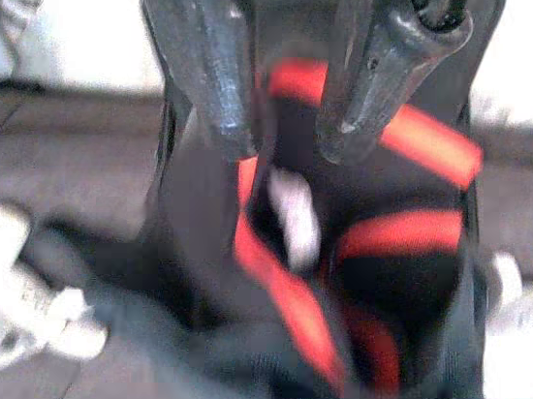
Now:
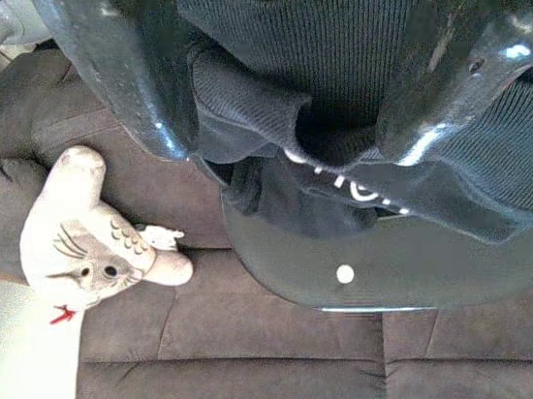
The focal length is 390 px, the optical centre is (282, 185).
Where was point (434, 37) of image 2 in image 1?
on the gripper
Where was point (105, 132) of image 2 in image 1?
[36, 196]
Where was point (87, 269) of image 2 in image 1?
out of view
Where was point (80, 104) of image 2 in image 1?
[16, 160]
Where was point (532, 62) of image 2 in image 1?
on the gripper
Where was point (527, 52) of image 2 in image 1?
on the gripper
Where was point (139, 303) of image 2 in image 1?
[36, 370]
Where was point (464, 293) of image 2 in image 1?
out of view
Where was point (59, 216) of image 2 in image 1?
out of view
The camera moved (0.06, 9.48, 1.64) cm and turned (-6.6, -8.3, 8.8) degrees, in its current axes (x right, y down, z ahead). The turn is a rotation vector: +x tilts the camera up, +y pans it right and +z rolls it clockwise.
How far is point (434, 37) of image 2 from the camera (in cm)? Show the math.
In image 1: it moves with the camera, so can't triangulate
Depth by eye ≈ 7.1 cm
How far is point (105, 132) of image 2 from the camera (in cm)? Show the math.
In image 1: (36, 196)
Lens distortion: small
Corrected for the turn = (36, 196) rotated by (6.6, 8.3, -8.8) degrees = (110, 183)
Parallax in y = 183 - 132 = 51 px
Pixels from centre = 183 - 185 = -2 px
Depth = (focal length × move down - pixels from centre × move ahead) / parallax = (390 × 9.48 - (-2) × 1.64) / 51 = (3697.2 - (-3.28)) / 51 = 3700.48 / 51 = 72.6 cm
